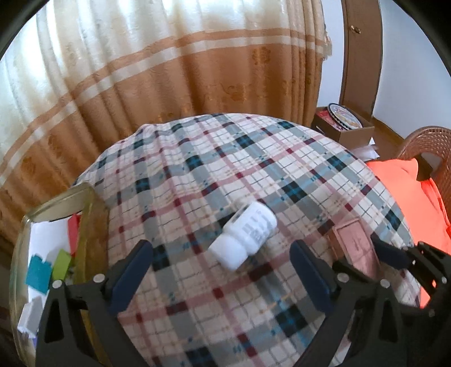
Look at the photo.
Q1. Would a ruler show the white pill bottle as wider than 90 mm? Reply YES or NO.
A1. NO.

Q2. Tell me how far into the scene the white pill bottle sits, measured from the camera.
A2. 132 mm.

